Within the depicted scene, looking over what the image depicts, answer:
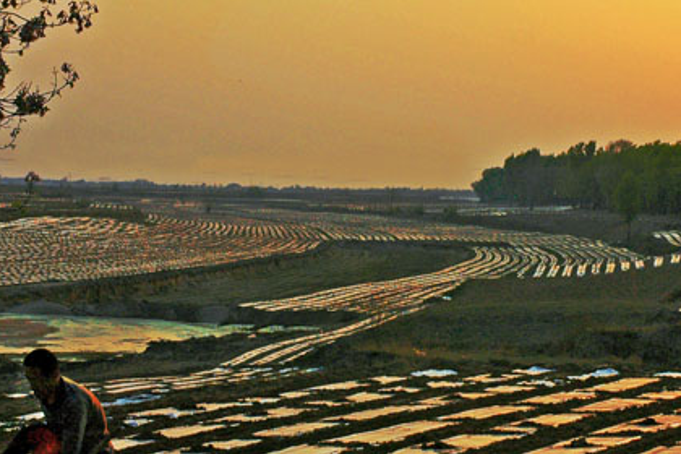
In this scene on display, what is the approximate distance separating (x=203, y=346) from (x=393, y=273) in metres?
27.0

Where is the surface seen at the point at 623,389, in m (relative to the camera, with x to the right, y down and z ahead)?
(3.85, 2.21, 17.31)

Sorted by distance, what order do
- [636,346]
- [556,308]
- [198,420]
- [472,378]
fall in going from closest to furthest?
[198,420]
[472,378]
[636,346]
[556,308]

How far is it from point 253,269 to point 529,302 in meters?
21.9

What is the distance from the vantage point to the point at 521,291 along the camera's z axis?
132 ft

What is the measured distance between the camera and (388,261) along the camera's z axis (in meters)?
59.8

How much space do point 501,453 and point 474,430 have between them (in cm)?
148

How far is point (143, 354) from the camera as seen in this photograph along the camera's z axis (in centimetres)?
2518

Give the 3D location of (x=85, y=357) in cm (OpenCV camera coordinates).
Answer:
(-499, 255, 2516)

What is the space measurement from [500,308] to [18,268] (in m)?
24.1

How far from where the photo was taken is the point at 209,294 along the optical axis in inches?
1747

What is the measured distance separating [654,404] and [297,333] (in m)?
15.3

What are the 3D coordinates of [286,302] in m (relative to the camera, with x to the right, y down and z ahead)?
(-1.66, 2.30, 39.23)

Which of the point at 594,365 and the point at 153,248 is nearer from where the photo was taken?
the point at 594,365

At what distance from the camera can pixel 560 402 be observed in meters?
16.1

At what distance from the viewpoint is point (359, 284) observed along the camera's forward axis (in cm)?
4667

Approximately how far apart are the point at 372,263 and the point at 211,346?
32.9 metres

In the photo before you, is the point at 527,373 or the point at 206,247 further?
the point at 206,247

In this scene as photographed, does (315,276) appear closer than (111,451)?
No

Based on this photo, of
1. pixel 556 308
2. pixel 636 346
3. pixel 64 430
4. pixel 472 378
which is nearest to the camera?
pixel 64 430

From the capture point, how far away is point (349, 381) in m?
18.5

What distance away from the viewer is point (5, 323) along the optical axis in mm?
32782

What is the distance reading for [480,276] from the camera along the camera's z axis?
51.1 m
